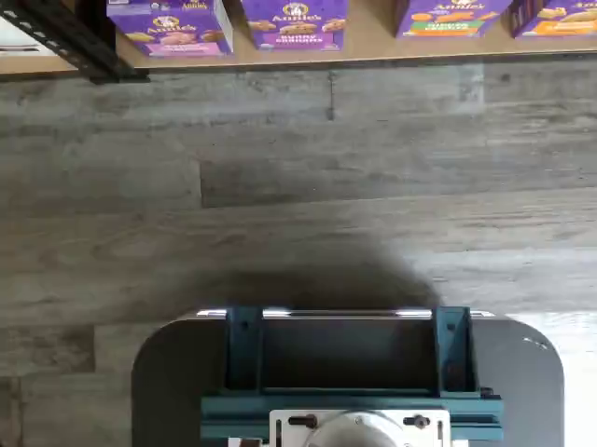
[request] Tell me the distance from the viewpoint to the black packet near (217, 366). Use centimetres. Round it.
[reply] I don't see a black packet.
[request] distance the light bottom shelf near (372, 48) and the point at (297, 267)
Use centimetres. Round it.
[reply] Close to 39 cm.
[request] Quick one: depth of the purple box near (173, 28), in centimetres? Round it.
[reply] I'd say 77 cm.
